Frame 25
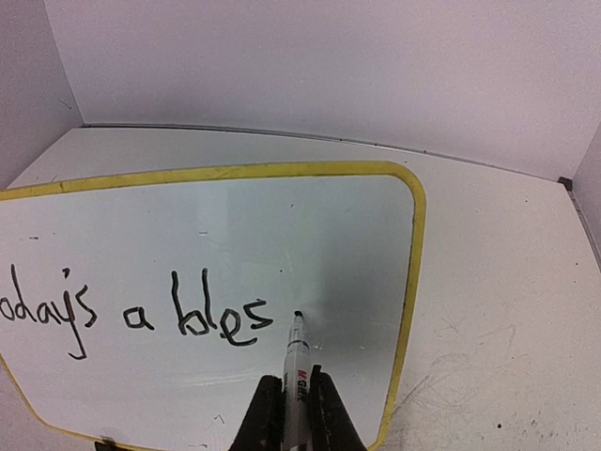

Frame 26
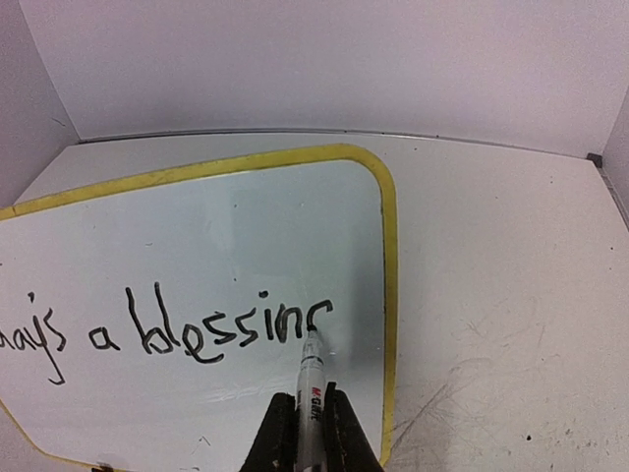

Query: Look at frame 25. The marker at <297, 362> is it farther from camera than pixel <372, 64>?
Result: no
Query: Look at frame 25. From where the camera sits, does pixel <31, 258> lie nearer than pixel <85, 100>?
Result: yes
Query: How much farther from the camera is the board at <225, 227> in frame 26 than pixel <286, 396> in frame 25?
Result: 49 millimeters
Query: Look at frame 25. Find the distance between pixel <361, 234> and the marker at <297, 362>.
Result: 67 millimeters
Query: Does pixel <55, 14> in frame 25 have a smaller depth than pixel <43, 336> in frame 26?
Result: no
